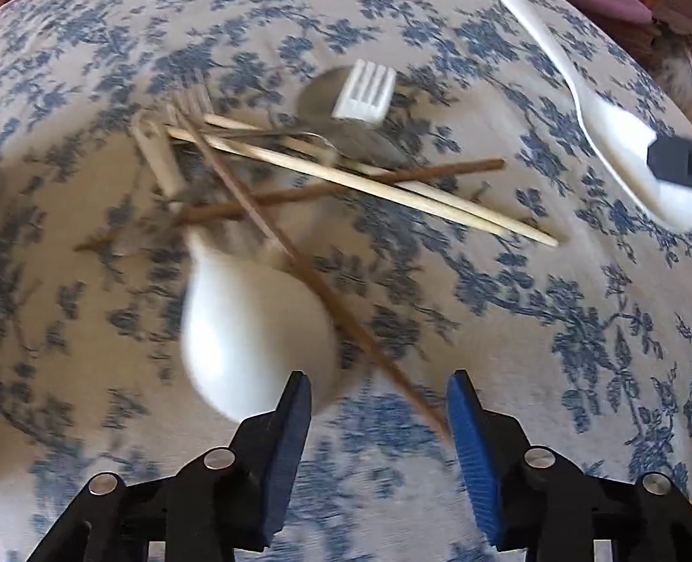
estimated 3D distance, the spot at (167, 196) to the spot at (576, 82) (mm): 188
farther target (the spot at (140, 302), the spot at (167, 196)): spot at (167, 196)
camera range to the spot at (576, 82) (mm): 123
